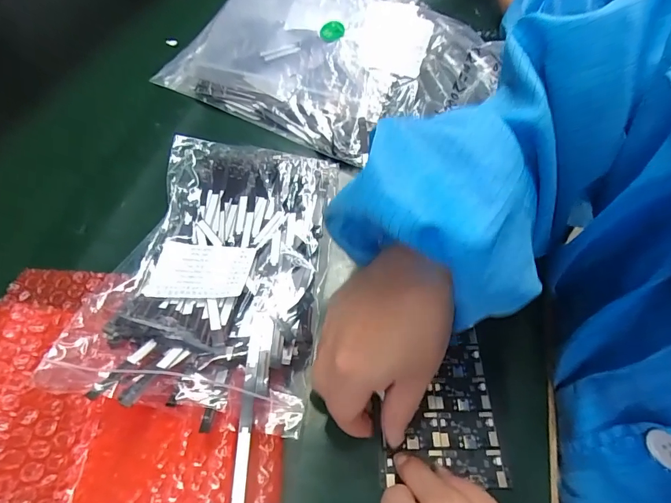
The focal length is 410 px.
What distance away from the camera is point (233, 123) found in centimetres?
40.6

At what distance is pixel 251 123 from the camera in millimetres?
409

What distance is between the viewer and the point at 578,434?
0.246m

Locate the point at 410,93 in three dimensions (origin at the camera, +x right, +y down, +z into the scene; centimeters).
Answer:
(7.0, -14.6, 38.3)

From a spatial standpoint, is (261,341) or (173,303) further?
(173,303)

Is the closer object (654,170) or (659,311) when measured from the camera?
(654,170)

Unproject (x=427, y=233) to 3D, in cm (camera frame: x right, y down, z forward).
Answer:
(4.1, -0.8, 18.5)

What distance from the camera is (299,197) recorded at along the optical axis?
13.51 inches

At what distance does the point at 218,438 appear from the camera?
0.235 m

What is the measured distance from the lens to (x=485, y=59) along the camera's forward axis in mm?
464

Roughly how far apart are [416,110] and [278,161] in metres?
0.139

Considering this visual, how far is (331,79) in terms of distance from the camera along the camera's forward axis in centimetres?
40.2

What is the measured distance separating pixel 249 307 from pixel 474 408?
163 millimetres

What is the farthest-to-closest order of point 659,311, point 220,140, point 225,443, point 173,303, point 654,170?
point 220,140
point 173,303
point 225,443
point 659,311
point 654,170

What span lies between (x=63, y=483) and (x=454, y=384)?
23.8 cm

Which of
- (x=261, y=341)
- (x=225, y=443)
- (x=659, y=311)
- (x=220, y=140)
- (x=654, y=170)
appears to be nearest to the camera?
(x=654, y=170)

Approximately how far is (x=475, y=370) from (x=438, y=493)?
9.2 cm

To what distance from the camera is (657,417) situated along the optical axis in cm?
19.9

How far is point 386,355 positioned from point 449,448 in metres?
0.095

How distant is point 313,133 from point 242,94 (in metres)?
0.089

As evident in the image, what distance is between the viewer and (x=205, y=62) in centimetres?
42.2

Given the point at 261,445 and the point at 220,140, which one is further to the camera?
the point at 220,140

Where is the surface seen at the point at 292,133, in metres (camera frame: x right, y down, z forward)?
(-0.042, -0.115, 0.402)
